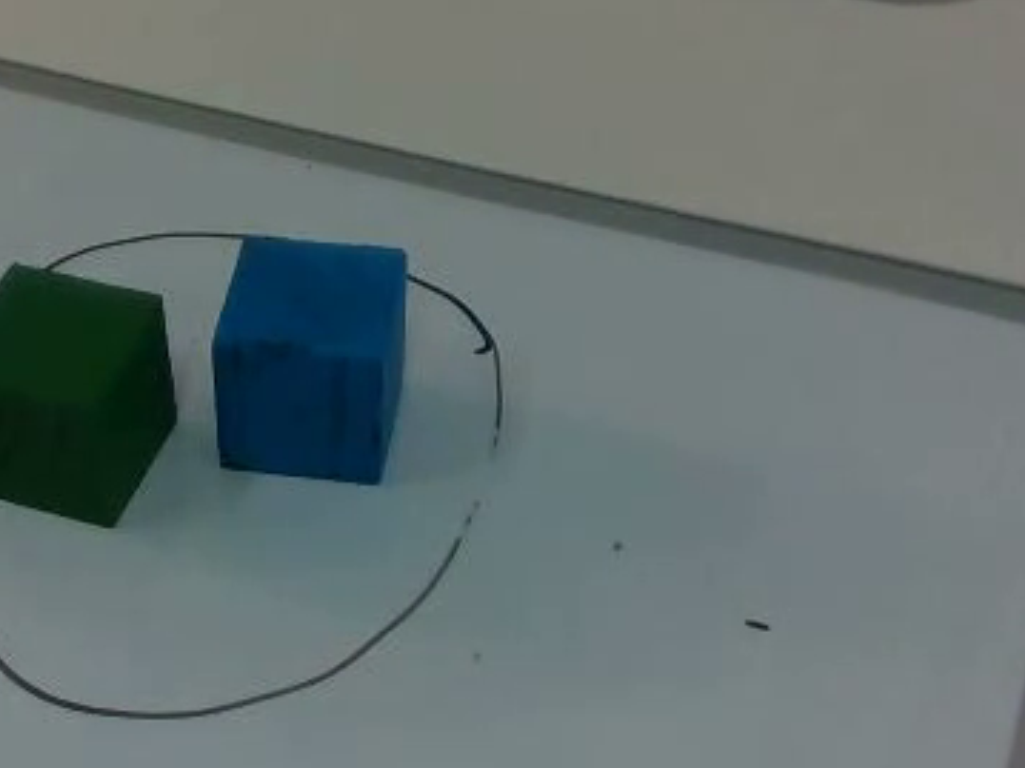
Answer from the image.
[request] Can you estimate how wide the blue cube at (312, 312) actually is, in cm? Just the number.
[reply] 5.1
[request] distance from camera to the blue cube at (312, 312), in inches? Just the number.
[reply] 18.9
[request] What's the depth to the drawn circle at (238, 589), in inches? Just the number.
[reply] 19.3
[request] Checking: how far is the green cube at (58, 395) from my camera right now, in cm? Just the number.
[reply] 47.4
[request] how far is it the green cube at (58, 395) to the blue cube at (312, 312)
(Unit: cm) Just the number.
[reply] 7.4
